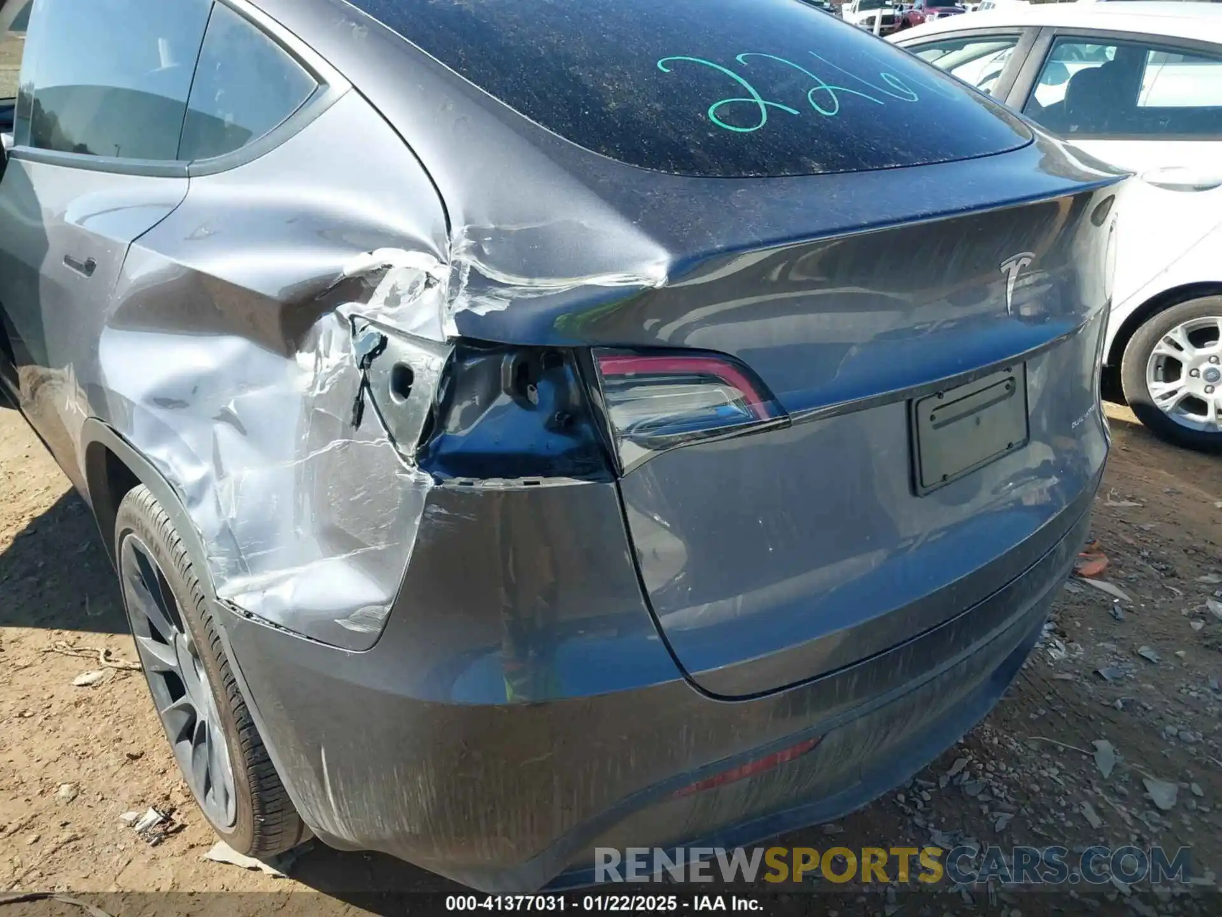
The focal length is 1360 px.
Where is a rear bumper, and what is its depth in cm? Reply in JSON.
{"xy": [605, 736], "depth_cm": 234.8}
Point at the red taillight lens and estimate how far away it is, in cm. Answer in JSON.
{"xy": [680, 401], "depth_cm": 230.1}
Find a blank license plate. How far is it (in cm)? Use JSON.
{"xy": [968, 427], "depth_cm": 269.8}
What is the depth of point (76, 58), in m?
3.73
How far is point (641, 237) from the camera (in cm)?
229.6
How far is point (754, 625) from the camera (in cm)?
241.6
